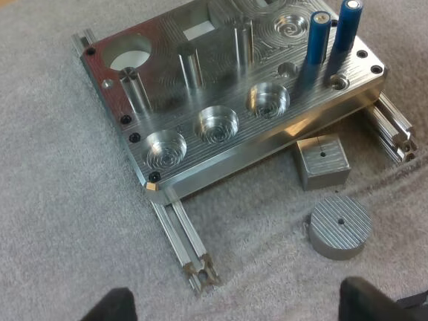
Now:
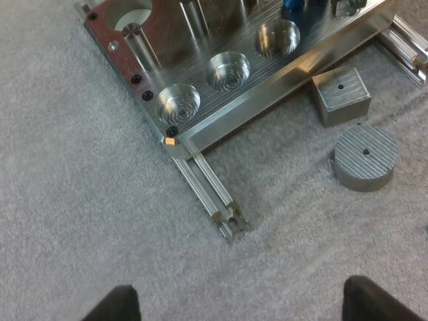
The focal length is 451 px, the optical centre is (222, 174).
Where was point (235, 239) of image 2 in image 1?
[203, 292]
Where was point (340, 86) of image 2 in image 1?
[322, 154]
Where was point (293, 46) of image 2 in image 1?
[282, 109]
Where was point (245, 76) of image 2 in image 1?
[233, 132]
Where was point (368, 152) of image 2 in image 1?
[342, 222]
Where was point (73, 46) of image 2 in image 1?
[66, 75]
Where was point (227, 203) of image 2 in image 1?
[199, 254]
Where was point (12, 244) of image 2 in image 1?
out of view
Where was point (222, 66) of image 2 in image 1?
[212, 118]
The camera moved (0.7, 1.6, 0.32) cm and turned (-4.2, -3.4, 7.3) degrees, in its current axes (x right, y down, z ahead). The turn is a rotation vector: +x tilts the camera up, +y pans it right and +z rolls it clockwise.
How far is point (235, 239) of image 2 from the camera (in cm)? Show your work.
Match in image 1: (203, 292)
Lens distortion: small
Without the rotation = (203, 292) rotated by (4.2, 3.4, -7.3) degrees = (243, 257)
Disparity in y = 257 − 239 = 18 px
Pixels from centre = 257 − 174 = 83 px
Depth = (focal length × move down − pixels from centre × move ahead) ÷ disparity = (451 × 1.6 − 83 × 0.32) ÷ 18 = (721.6 − 26.56) ÷ 18 = 695.04 ÷ 18 = 38.6 cm
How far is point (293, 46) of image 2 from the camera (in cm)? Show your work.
Match in image 1: (282, 109)
Lens distortion: small
Without the rotation = (282, 109) rotated by (4.2, 3.4, -7.3) degrees = (299, 65)
Disparity in y = 65 − 46 = 19 px
Pixels from centre = 65 − 174 = -109 px
Depth = (focal length × move down − pixels from centre × move ahead) ÷ disparity = (451 × 1.6 − (-109) × 0.32) ÷ 19 = (721.6 − (-34.88)) ÷ 19 = 756.48 ÷ 19 = 39.8 cm
